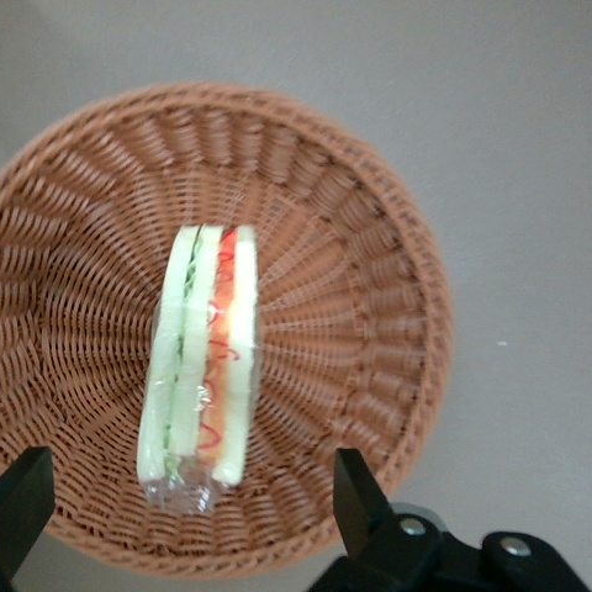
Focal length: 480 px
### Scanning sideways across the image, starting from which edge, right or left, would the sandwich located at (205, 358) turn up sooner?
left

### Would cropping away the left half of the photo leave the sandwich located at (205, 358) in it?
no

